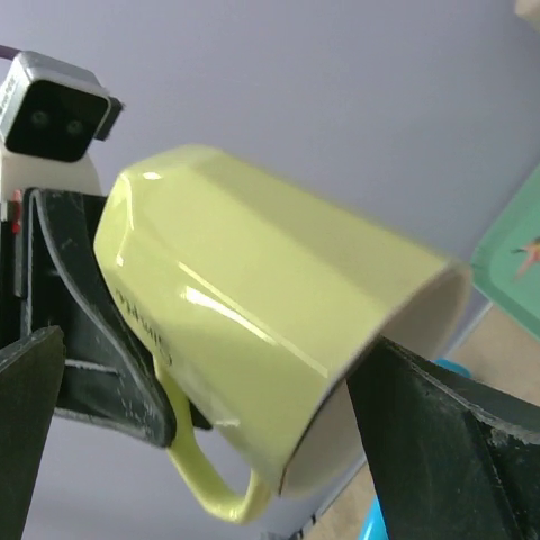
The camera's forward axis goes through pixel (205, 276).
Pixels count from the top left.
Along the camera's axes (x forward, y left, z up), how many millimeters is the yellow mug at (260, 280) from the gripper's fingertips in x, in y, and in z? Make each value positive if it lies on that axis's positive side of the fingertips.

(-26, -16, 25)

